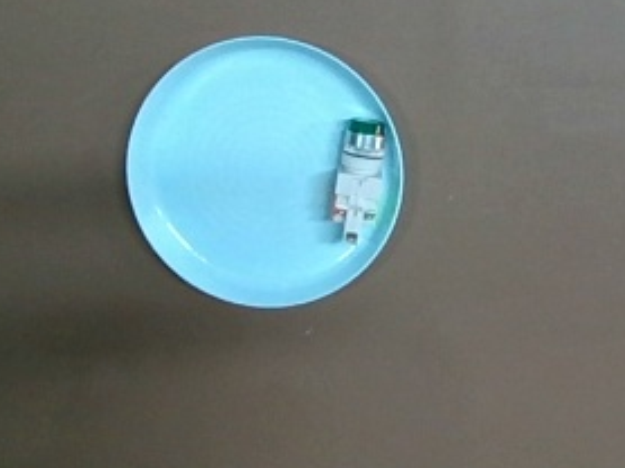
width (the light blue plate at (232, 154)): 7.3 inches.
